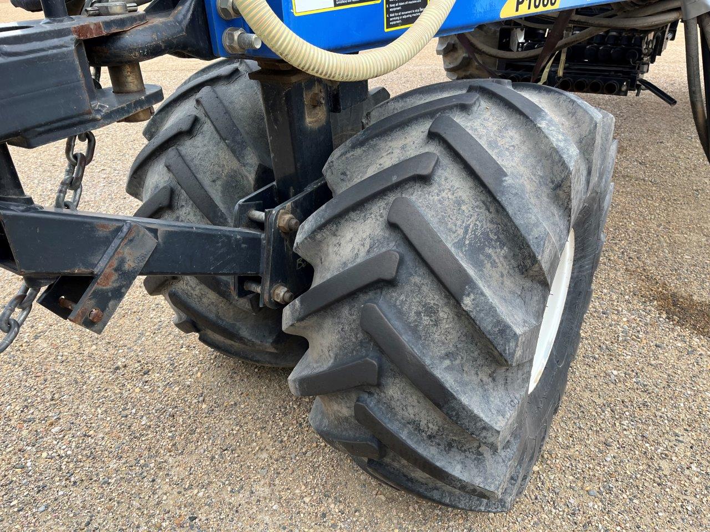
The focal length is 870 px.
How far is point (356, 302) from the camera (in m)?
1.349
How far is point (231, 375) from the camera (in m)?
2.049
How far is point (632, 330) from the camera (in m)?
2.211
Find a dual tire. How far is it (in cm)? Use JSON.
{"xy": [435, 282], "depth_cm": 131.9}
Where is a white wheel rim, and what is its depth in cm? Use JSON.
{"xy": [553, 313], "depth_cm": 188.8}
